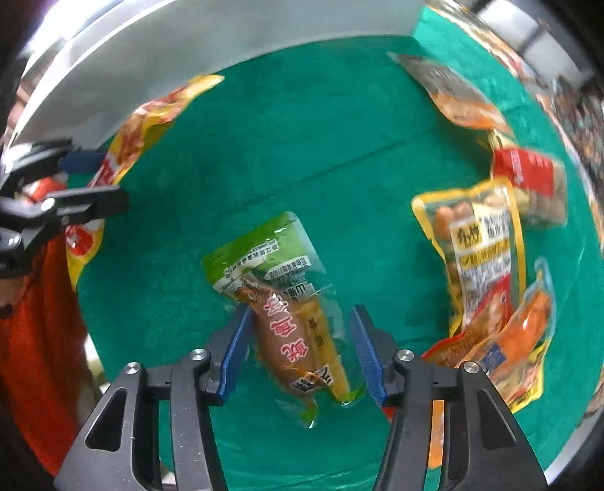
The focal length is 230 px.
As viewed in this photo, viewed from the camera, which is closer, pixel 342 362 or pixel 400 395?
pixel 400 395

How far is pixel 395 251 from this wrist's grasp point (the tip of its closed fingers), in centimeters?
6.7

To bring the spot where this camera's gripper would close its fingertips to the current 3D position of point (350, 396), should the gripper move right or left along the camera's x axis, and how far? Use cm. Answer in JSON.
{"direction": "right", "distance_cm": 2.9}

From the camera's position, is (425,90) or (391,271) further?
(425,90)

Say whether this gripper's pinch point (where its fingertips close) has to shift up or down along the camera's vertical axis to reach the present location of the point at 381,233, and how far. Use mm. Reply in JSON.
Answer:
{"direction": "up", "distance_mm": 46}

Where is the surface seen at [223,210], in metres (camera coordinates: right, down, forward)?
(-0.046, -0.024, 0.136)

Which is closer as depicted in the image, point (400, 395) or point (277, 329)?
point (400, 395)

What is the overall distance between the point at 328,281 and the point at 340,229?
1.21 inches

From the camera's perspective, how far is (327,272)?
0.425 ft

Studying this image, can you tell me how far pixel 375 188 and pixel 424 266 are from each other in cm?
5.8

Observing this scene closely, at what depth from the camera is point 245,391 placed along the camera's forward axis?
0.390ft

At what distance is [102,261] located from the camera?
13.2cm

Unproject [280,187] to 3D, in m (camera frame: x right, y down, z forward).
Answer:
(-0.011, -0.038, 0.138)

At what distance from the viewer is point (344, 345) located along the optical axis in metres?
0.123

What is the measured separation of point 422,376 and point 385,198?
0.107 meters

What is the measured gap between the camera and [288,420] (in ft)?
0.380

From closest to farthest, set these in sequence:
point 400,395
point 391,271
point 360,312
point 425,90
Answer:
point 400,395, point 360,312, point 391,271, point 425,90

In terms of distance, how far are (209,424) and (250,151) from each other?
0.487 feet

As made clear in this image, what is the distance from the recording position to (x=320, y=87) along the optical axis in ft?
0.501

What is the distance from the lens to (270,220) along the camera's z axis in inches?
4.90

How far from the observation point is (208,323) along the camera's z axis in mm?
125

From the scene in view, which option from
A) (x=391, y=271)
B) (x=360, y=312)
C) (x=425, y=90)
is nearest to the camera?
(x=360, y=312)

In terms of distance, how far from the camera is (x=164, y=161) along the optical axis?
0.143 m

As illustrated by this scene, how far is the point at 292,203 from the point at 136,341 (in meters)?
0.141

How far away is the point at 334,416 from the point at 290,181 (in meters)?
0.149

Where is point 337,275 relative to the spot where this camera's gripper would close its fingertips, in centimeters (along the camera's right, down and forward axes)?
(2.0, -2.3, 0.0)

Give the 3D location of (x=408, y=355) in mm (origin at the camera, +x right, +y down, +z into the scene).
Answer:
(41, 39, 74)
